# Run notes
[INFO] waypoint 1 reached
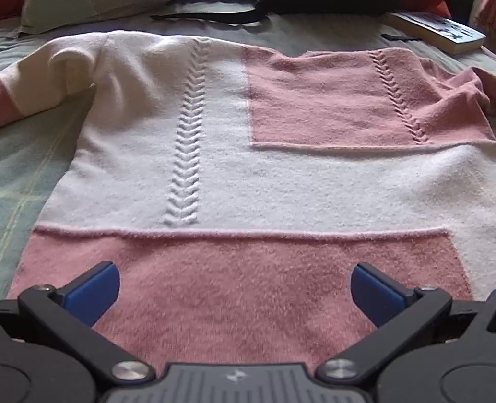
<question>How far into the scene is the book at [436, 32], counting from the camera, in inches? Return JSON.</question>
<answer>{"result_in": 25}</answer>
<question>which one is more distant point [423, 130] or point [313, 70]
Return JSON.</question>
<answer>{"result": "point [313, 70]"}</answer>
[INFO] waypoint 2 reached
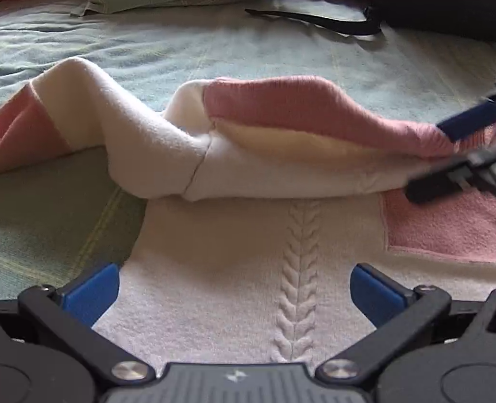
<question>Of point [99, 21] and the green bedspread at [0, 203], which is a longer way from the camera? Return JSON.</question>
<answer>{"result": "point [99, 21]"}</answer>
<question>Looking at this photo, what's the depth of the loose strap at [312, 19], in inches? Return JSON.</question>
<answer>{"result_in": 19}</answer>
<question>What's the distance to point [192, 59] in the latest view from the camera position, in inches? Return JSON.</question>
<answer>{"result_in": 15}</answer>
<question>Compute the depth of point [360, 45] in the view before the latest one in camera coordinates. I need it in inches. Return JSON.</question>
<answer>{"result_in": 21}</answer>
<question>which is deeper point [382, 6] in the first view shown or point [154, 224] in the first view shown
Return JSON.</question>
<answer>{"result": "point [382, 6] in the first view shown"}</answer>
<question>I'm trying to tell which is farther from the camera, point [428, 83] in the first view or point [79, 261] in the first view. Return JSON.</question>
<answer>{"result": "point [428, 83] in the first view"}</answer>
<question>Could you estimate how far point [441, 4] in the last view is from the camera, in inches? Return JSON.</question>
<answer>{"result_in": 18}</answer>
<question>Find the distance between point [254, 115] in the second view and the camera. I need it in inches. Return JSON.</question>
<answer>{"result_in": 8}</answer>
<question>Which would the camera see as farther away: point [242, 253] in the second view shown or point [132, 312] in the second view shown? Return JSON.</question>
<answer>{"result": "point [242, 253] in the second view shown"}</answer>
